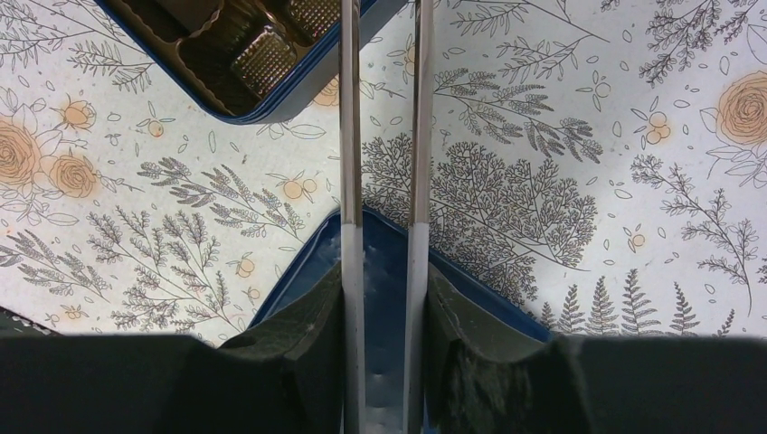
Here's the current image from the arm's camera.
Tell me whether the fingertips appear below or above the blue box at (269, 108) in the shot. The fingertips appear below the blue box at (269, 108) in the shot.
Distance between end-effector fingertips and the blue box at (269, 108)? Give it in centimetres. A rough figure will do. Distance is 9 cm.
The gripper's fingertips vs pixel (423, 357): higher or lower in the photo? In the photo, the gripper's fingertips appear higher than pixel (423, 357).
